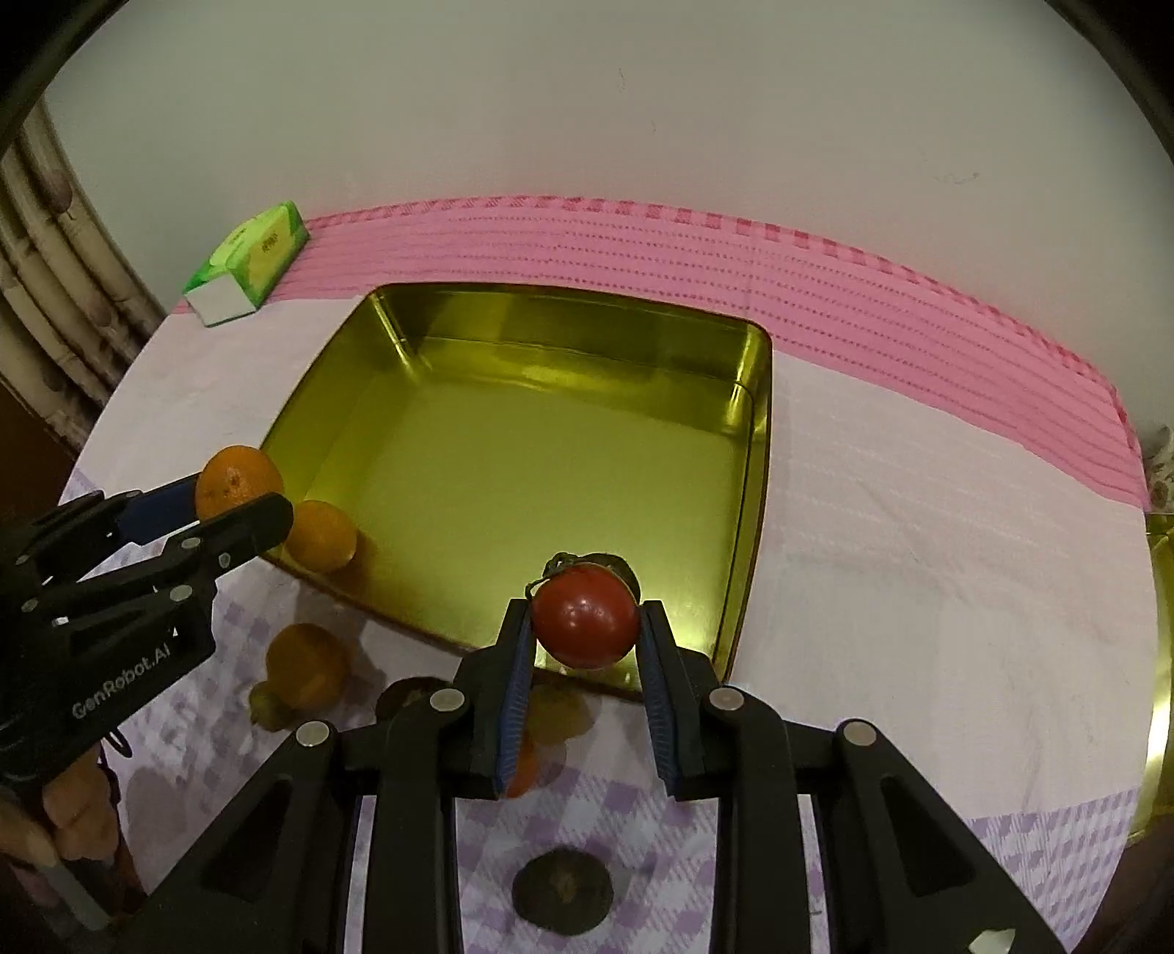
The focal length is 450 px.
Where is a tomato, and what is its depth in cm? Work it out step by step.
Location: (585, 615)
Edges: (548, 579), (624, 656)
Size in pixels = √((624 - 548)² + (656 - 579)²) = 108 px
Real size ≈ 2.6 cm
Distance from the camera = focal length · real size / size in pixels = 450 · 2.6 / 108 = 10.8 cm
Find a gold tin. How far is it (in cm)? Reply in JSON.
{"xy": [514, 441], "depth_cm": 23.4}
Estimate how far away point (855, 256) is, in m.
0.29
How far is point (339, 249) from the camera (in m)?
0.36
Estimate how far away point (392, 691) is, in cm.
16.1
